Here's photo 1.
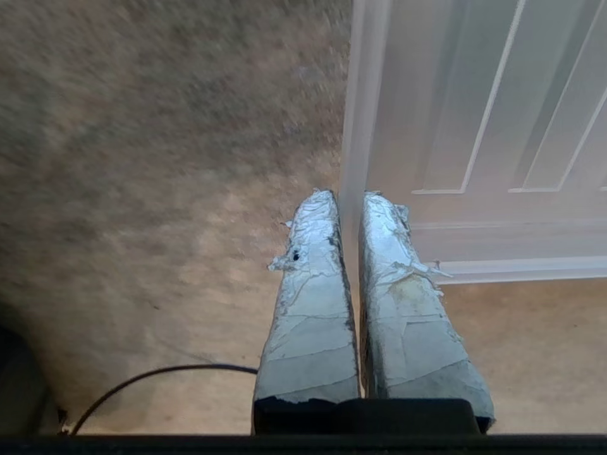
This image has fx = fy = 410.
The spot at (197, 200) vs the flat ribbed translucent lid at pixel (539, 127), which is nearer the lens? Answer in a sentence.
Depth-wise, of the spot at (197, 200) and the flat ribbed translucent lid at pixel (539, 127), the nearer is the flat ribbed translucent lid at pixel (539, 127).
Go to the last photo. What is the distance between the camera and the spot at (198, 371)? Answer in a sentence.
Along the camera's viewing axis, the spot at (198, 371) is 486 mm out.
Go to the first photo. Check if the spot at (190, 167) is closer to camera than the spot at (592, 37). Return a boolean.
false
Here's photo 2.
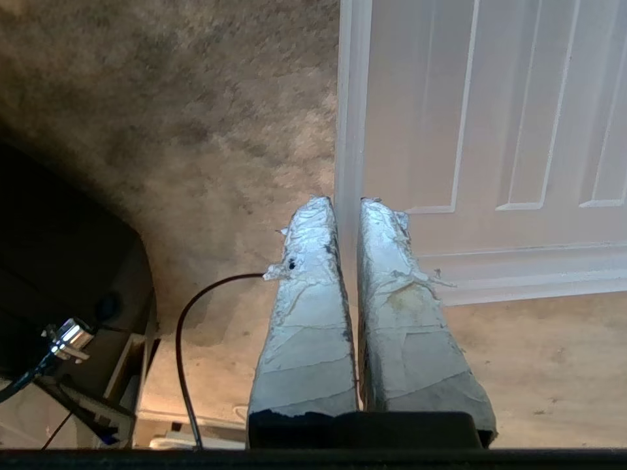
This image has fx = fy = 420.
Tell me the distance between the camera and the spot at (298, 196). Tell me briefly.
The spot at (298, 196) sits 428 mm from the camera.
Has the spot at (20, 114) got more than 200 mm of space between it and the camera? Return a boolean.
true
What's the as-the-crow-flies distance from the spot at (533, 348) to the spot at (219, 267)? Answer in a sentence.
As the crow flies, the spot at (533, 348) to the spot at (219, 267) is 476 mm.
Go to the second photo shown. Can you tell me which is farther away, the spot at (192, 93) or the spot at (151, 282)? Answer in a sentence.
Measured from the camera, the farther of the spot at (192, 93) and the spot at (151, 282) is the spot at (151, 282).
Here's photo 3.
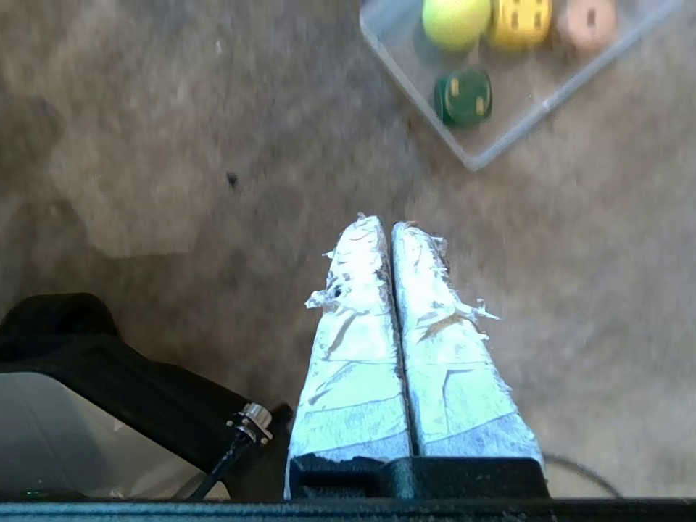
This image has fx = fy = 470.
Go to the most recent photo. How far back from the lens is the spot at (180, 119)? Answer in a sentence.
The spot at (180, 119) has a depth from the camera of 510 mm.
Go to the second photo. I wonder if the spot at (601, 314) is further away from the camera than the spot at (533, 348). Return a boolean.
false
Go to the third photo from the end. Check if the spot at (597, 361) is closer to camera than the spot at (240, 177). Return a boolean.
false
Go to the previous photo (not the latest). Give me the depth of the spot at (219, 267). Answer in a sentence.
The camera is separated from the spot at (219, 267) by 553 mm.
